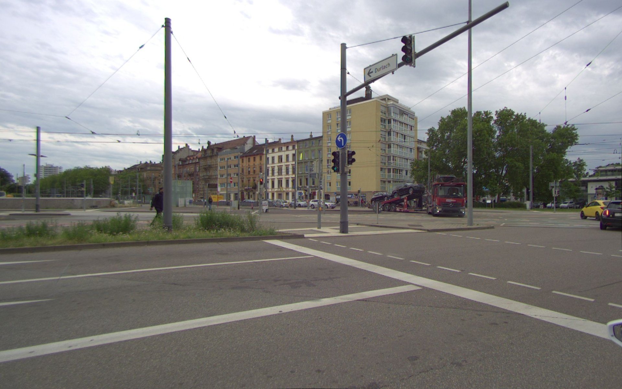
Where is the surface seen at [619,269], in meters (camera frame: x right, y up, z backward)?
(6.54, -1.50, -6.80)

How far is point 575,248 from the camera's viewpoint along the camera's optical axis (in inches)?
378

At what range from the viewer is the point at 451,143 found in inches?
2557

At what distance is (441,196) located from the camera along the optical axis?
27499mm

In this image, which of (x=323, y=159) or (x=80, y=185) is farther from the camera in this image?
(x=323, y=159)

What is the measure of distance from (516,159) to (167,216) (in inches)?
2660

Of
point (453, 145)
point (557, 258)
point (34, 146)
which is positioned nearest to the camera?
point (557, 258)

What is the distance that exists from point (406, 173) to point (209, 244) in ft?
243

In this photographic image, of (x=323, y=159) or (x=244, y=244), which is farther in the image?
(x=323, y=159)

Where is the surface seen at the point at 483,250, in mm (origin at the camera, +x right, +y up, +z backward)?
(4716, -1411, -8827)

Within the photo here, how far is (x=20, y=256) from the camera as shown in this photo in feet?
22.2

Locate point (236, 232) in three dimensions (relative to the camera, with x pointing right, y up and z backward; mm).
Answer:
(-2583, -1149, -10733)

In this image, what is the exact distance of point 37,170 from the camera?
27713 mm

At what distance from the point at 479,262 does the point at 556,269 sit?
1.40 m

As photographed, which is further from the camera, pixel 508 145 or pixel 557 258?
pixel 508 145

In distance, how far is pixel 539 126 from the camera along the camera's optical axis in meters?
70.6

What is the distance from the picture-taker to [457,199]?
27.2 meters

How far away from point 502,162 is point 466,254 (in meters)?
74.2

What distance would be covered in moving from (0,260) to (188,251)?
11.4ft

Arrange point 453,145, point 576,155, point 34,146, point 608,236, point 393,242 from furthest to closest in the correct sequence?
1. point 576,155
2. point 453,145
3. point 34,146
4. point 608,236
5. point 393,242

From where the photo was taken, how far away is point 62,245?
7.81 meters

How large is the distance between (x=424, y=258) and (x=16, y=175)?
36512 millimetres

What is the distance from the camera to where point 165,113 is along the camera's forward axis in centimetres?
1084
